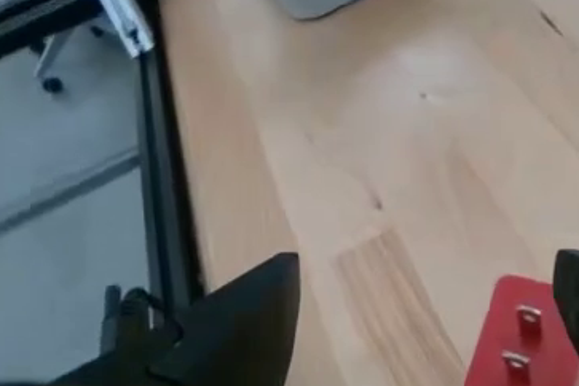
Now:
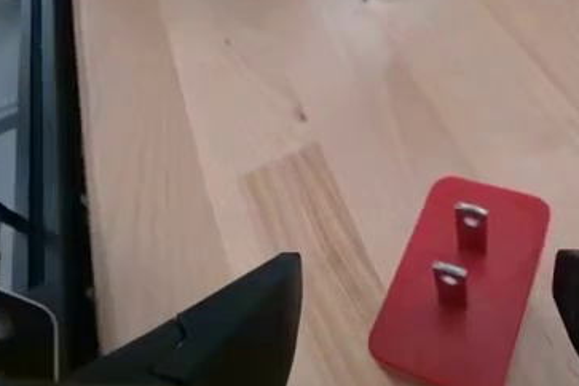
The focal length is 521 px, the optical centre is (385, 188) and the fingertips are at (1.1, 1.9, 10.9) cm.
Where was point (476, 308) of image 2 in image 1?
[537, 384]
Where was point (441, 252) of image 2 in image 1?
[508, 339]
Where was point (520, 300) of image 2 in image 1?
[570, 374]
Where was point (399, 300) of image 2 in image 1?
[477, 376]
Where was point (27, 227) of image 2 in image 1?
[163, 305]
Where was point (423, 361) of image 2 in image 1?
out of view
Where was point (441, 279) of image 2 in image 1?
[509, 364]
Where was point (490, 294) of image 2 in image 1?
[547, 371]
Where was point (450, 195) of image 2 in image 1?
[512, 291]
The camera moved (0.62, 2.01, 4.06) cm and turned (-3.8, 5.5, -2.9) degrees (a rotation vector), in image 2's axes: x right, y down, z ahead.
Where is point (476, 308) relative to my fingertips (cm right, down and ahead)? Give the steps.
Same point in image 1: (537, 384)
Lens distortion: small
Corrected for the turn = (537, 384) rotated by (3.8, -5.5, 2.9) degrees = (473, 348)
Disparity in y = 348 - 308 = 40 px
Pixels from centre = 348 - 188 = 160 px
Depth = (focal length × move down - pixels from centre × move ahead) / disparity = (521 × 2.01 - 160 × 4.06) / 40 = (1047.21 - 649.6) / 40 = 397.61 / 40 = 9.9 cm
Right of the camera = (x - centre x) × depth / focal length = (476 - 385) × 9.9 / 521 = 1.7 cm
Down from the camera = (y - centre y) × depth / focal length = (308 - 188) × 9.9 / 521 = 2.3 cm
Offset = (right, down, depth) - fingertips = (1.7, 2.3, 9.9) - (1.1, 1.9, 10.9) = (0.6, 0.4, -1.0) cm
Between the fingers? yes
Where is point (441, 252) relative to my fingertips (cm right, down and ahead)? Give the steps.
Same point in image 1: (508, 339)
Lens distortion: small
Corrected for the turn = (508, 339) rotated by (3.8, -5.5, 2.9) degrees = (448, 305)
Disparity in y = 305 - 252 = 53 px
Pixels from centre = 305 - 188 = 117 px
Depth = (focal length × move down - pixels from centre × move ahead) / disparity = (521 × 2.01 - 117 × 4.06) / 53 = (1047.21 - 475.02) / 53 = 572.19 / 53 = 10.8 cm
Right of the camera = (x - centre x) × depth / focal length = (441 - 385) × 10.8 / 521 = 1.2 cm
Down from the camera = (y - centre y) × depth / focal length = (252 - 188) × 10.8 / 521 = 1.3 cm
Offset = (right, down, depth) - fingertips = (1.2, 1.3, 10.8) - (1.1, 1.9, 10.9) = (0.1, -0.6, -0.1) cm
Between the fingers? yes
